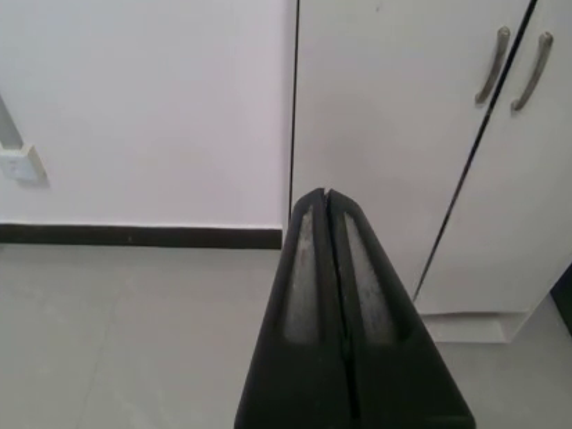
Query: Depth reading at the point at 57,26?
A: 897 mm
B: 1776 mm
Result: A
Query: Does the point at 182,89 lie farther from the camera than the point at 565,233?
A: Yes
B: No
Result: A
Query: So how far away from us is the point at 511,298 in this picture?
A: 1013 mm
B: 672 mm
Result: A
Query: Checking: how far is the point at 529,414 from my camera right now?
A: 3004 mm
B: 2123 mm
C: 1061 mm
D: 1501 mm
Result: C
